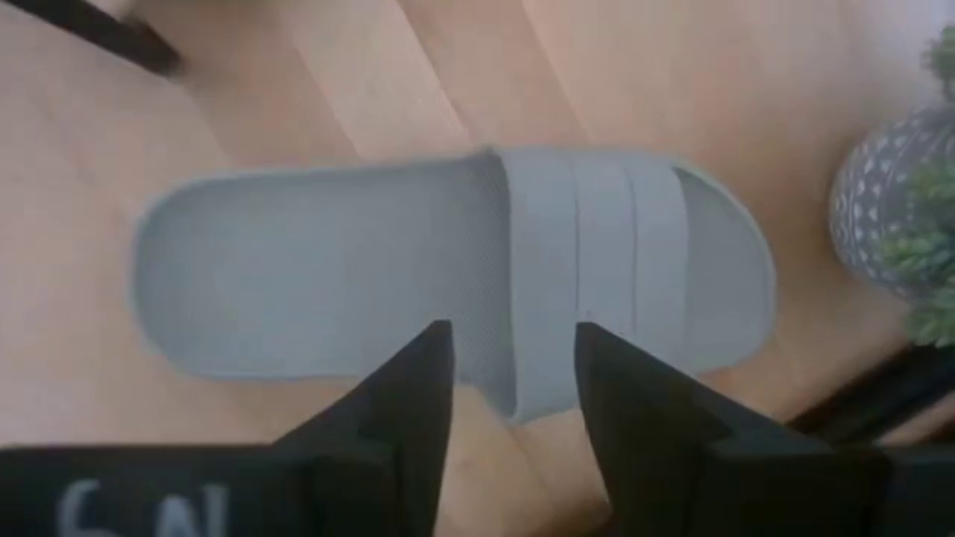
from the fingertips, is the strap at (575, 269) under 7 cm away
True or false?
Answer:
true
